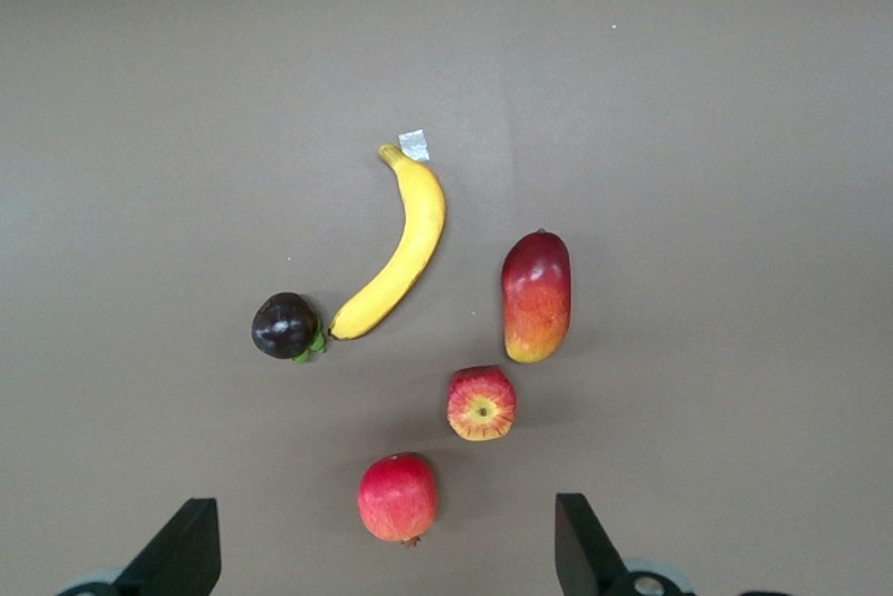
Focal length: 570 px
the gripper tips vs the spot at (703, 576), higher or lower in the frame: higher
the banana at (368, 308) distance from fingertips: 370 millimetres
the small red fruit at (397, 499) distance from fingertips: 379 millimetres
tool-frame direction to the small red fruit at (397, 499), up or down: down
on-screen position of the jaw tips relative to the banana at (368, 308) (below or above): below
